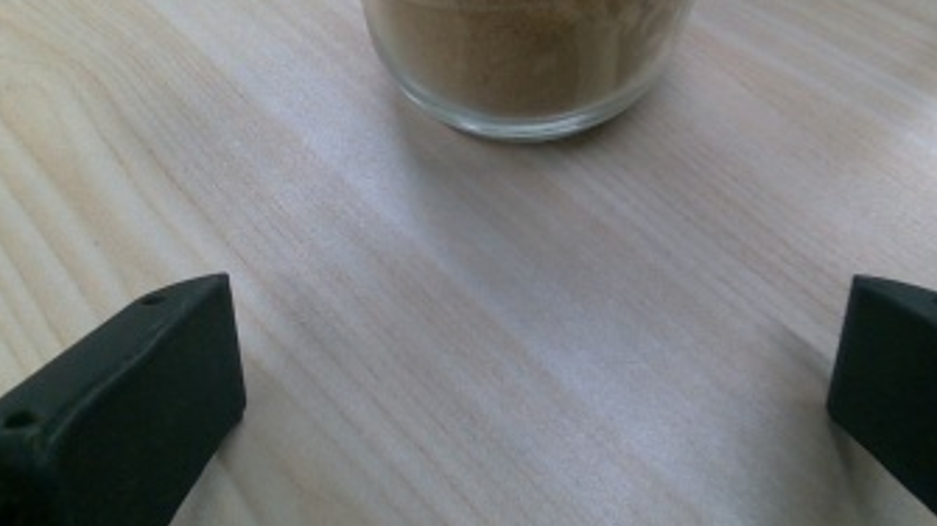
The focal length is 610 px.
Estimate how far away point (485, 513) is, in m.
0.07
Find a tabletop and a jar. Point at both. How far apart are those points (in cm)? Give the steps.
Tabletop: pixel (60, 104), depth ≈ 9.4 cm
Jar: pixel (532, 26), depth ≈ 6.5 cm
Difference across the image ≈ 7.1 cm
Depth difference = 9.4 - 6.5 = 2.9 cm
Total distance = sqrt(difference across the image^2 + depth difference^2) = sqrt(7.1^2 + 2.9^2) = 7.7 cm
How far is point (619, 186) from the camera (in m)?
0.09
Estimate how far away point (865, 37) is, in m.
0.10
